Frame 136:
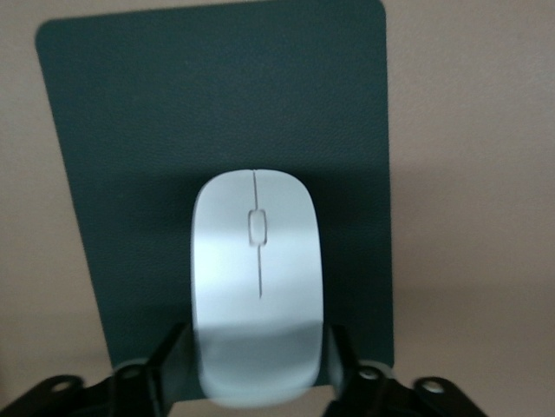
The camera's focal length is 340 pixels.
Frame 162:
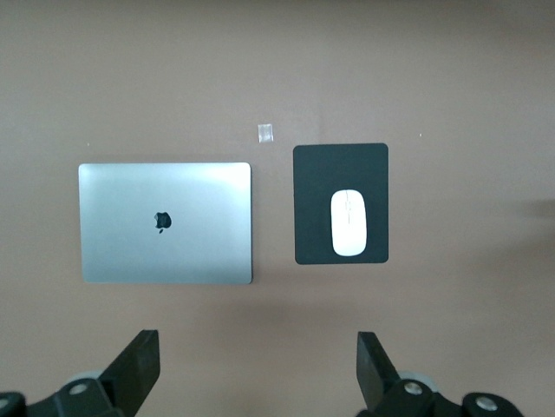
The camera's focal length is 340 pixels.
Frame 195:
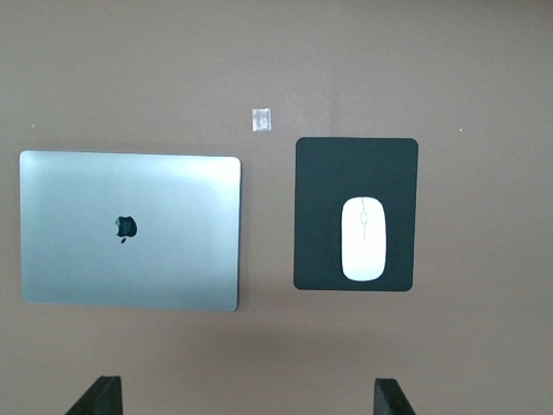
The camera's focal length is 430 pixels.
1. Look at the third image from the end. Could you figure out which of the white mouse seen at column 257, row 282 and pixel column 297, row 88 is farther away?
pixel column 297, row 88
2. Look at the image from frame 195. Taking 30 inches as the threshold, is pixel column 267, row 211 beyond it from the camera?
no
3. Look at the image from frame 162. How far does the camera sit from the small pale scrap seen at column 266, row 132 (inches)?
22.5
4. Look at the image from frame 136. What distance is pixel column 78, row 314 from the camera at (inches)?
7.2
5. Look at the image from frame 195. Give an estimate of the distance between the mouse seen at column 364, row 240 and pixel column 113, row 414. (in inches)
18.2
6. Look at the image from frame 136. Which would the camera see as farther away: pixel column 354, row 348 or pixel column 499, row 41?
pixel column 354, row 348
